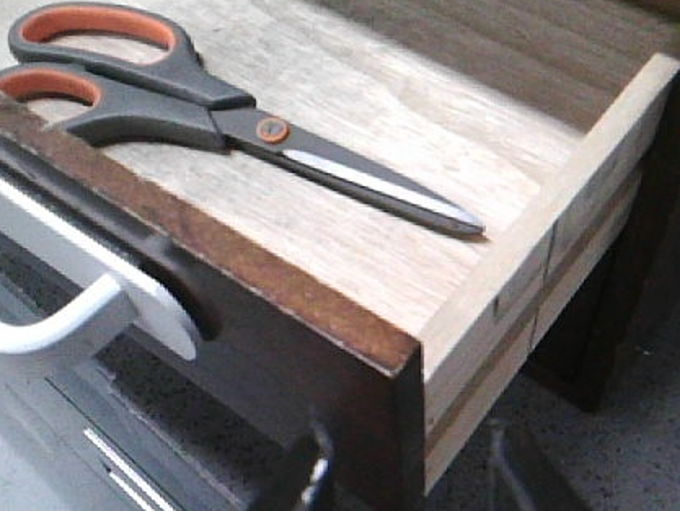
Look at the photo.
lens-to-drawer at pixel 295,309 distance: 156 mm.
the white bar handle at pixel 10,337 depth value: 186 mm.
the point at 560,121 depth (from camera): 271 mm.
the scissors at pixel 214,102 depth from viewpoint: 283 mm.
